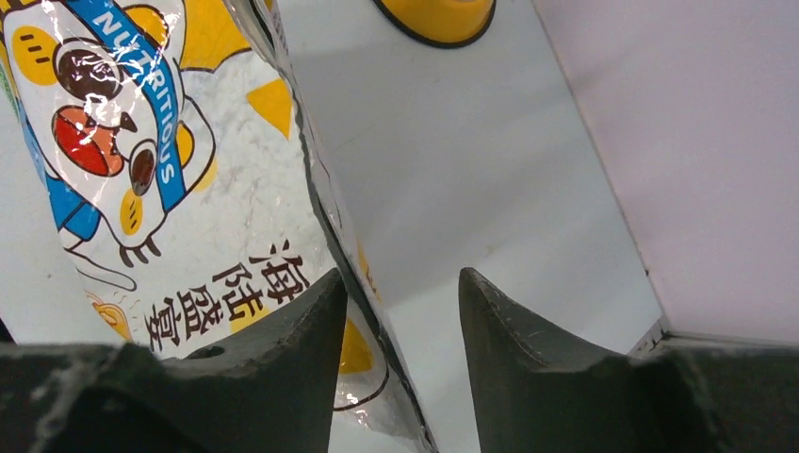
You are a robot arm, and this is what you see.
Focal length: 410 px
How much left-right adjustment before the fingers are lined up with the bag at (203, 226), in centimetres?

8.4 cm to the left

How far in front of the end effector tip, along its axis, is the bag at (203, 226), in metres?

0.029 m

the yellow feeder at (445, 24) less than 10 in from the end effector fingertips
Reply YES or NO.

NO

